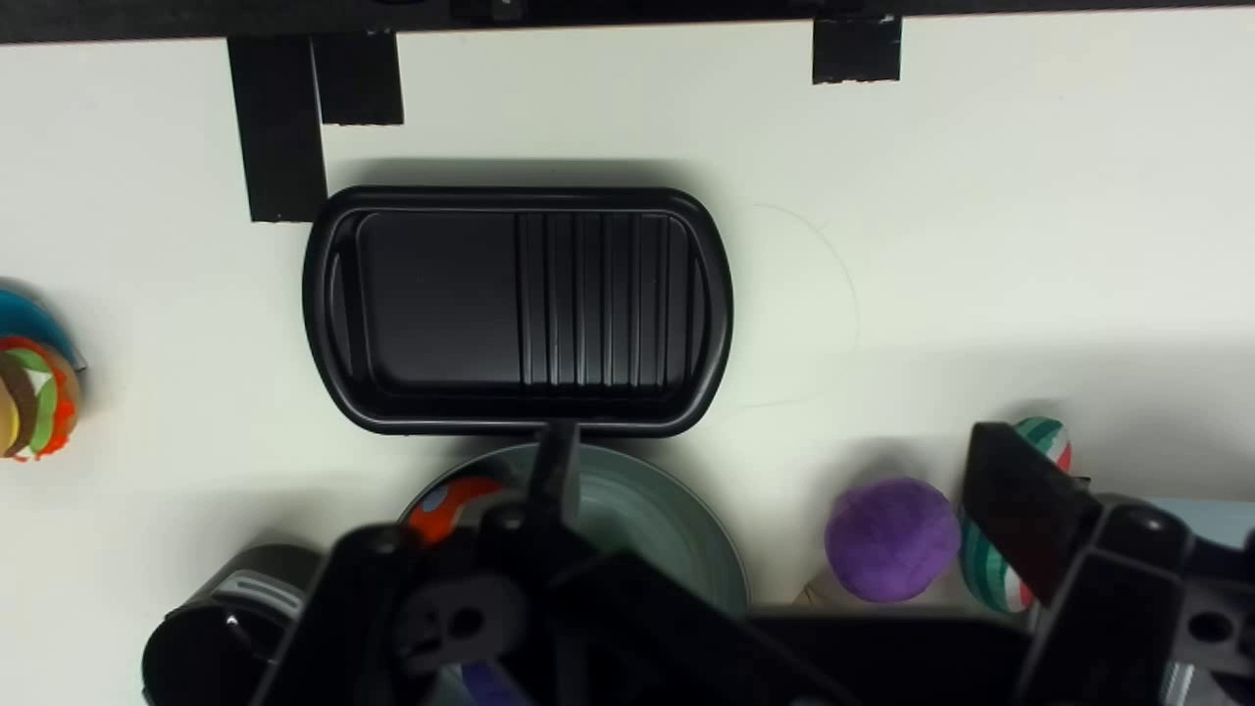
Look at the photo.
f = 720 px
<question>If a hand at the photo's centre reaches for the purple ball, does it go left or right?</question>
<answer>right</answer>
<question>Relative to the purple ball, is the camera's pointing error a leftward one?</question>
<answer>yes</answer>
